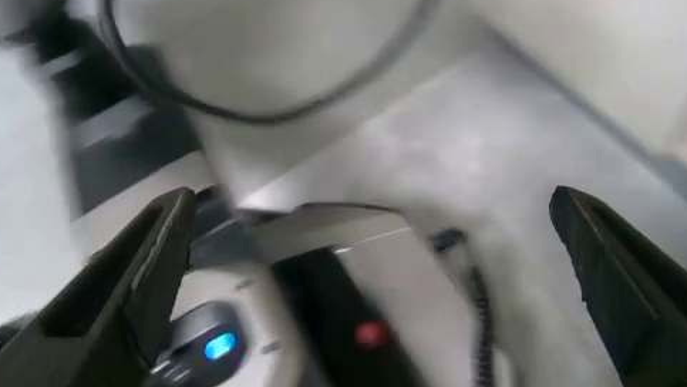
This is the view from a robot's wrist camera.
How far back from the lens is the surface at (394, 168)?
95.4 centimeters, roughly.
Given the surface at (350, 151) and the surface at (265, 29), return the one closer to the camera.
Should be the surface at (265, 29).
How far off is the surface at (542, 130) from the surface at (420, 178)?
Just about 24.3 centimeters.
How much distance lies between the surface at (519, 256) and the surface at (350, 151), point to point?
About 41.3 centimeters, straight-line.
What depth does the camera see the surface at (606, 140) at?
It's roughly 80.9 centimeters from the lens.
